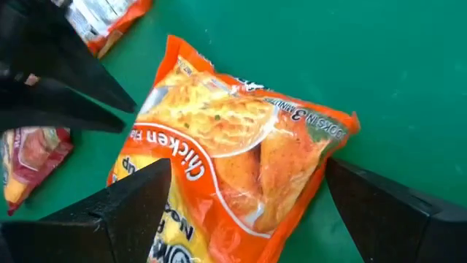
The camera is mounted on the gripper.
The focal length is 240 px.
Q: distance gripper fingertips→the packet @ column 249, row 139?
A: 0.6 inches
